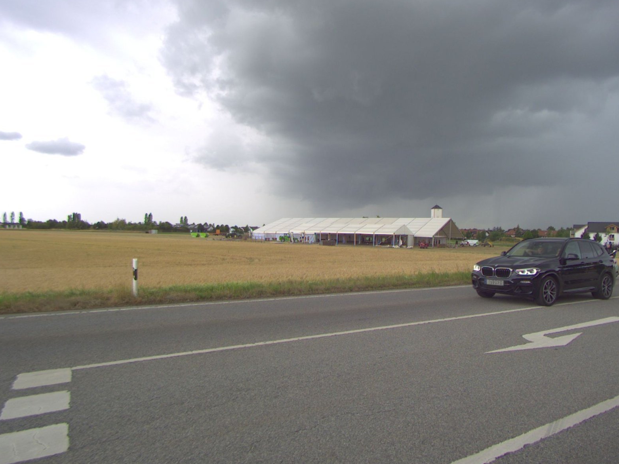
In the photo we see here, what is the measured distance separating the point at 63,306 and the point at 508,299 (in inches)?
402

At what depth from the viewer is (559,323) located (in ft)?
23.2

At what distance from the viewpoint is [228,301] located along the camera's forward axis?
9.02 metres

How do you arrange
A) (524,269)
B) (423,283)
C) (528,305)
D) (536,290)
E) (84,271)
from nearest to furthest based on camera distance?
(528,305), (524,269), (536,290), (423,283), (84,271)

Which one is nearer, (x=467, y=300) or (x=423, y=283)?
(x=467, y=300)

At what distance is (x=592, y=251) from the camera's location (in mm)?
10560

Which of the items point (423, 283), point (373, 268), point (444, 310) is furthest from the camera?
point (373, 268)

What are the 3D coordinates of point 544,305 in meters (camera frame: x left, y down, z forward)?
(-5.40, 1.63, 8.97)

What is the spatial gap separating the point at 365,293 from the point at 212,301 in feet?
13.5

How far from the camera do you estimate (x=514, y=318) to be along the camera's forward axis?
750 cm

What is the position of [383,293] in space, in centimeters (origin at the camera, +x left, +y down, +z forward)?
(-203, 162, 1063)

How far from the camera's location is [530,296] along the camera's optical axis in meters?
10.4

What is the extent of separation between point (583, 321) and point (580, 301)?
2.79 meters

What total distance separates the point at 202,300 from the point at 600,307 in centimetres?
906

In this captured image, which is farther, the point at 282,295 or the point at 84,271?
the point at 84,271

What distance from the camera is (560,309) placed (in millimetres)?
8517

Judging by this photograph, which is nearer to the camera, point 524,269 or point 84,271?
point 524,269

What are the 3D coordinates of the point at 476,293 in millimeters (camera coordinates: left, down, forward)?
(-4634, 1643, 10839)

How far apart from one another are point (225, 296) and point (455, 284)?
793cm

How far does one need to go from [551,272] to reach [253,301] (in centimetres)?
753

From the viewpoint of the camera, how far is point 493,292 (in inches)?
438

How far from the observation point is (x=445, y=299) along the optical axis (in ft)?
32.2

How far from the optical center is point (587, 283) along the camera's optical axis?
1065 cm
